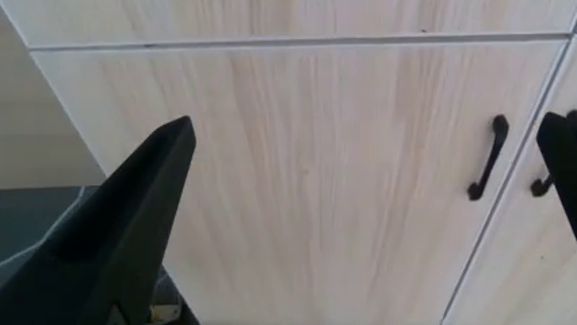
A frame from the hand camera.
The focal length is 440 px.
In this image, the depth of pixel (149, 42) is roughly 380 millimetres.
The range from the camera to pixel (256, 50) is 383 millimetres.
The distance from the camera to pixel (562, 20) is 363 millimetres.
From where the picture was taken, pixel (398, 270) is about 735 millimetres away.
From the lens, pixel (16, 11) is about 360 millimetres away.
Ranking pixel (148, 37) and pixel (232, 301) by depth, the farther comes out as pixel (232, 301).
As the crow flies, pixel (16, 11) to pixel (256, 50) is 182 millimetres.
